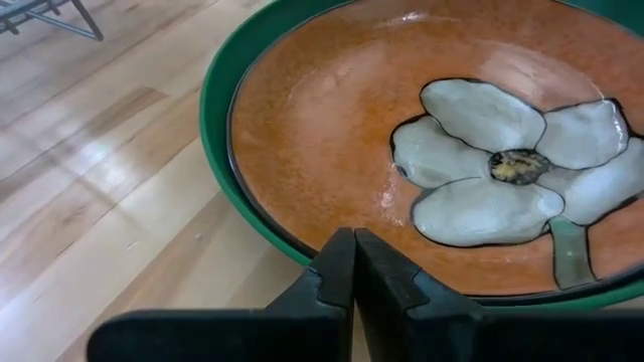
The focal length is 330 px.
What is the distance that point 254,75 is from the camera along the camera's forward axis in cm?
18.9

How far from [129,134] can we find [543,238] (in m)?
0.24

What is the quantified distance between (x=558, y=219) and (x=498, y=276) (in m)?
0.04

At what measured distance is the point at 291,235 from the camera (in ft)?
0.44

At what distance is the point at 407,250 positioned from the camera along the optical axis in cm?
13.6

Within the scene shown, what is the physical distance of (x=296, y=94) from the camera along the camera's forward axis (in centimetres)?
19.7

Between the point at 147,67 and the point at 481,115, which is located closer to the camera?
the point at 481,115

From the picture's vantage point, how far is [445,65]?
19.8cm

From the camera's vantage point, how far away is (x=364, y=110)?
18.8 centimetres

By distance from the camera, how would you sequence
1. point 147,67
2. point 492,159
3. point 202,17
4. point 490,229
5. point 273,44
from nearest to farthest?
point 490,229
point 492,159
point 273,44
point 147,67
point 202,17

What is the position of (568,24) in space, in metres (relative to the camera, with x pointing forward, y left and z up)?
(0.185, -0.140, 0.092)

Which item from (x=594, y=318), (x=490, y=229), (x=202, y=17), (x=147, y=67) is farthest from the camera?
(x=202, y=17)

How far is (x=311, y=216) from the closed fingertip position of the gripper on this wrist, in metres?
0.04

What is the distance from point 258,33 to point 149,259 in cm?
13.9

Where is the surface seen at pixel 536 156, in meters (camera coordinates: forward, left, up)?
(0.155, -0.102, 0.013)

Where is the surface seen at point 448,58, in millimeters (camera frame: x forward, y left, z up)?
(200, -76, 78)

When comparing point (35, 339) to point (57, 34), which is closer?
point (35, 339)

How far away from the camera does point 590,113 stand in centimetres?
16.4

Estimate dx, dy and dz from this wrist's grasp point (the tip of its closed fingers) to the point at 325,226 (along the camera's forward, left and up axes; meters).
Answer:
(0.035, 0.010, 0.000)

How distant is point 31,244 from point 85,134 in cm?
8.1

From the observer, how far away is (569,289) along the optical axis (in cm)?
11.3

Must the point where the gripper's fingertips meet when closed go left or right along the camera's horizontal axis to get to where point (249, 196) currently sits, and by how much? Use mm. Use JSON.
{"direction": "left", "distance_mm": 44}

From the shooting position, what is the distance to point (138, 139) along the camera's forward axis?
0.677ft

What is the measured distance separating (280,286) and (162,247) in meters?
0.06

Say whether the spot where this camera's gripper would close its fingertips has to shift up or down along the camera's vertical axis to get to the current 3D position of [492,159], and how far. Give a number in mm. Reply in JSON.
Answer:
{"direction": "up", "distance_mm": 31}

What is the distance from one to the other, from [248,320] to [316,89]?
0.587ft

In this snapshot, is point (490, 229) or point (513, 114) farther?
point (513, 114)
